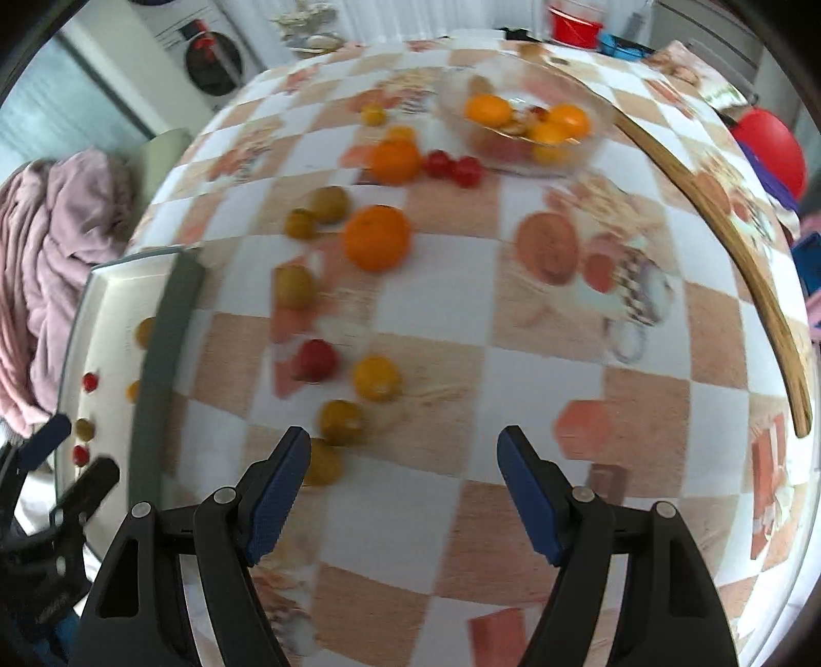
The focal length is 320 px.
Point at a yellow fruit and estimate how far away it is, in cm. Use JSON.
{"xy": [377, 380], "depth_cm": 14.7}
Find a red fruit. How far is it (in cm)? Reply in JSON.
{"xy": [314, 362], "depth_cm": 15.6}
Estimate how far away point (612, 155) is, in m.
0.173
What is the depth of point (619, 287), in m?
0.148
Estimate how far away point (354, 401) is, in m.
0.163
